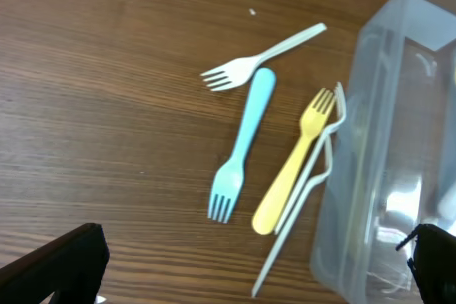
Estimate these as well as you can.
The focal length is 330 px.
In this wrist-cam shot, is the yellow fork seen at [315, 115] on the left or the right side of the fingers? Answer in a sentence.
To line up with the yellow fork seen at [315, 115], the gripper must shift right.

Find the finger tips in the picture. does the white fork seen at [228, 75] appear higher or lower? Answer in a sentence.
The white fork seen at [228, 75] is higher in the picture.

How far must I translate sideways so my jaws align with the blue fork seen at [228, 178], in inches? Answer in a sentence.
Lining my fingers up with the blue fork seen at [228, 178] takes a sideways move of 1.1 in to the left.

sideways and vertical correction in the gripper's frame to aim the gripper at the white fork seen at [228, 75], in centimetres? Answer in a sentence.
Move the gripper 3.2 cm to the left and 2.7 cm down.

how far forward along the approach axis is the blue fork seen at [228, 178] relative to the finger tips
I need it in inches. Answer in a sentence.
In the pointing direction, the distance still to close between the jaws and the blue fork seen at [228, 178] is 6.9 in.

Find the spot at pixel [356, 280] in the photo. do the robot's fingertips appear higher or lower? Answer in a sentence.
In the photo, the robot's fingertips appear higher than the spot at pixel [356, 280].

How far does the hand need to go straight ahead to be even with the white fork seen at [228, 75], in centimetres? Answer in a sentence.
Counting only the direction the gripper points, the white fork seen at [228, 75] is ahead of the jaw tips by 24.3 cm.

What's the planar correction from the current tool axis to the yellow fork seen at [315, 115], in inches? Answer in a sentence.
The gripper should go 2.2 in to the right and 2.7 in down.

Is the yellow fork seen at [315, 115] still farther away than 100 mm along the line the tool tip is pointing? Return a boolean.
true

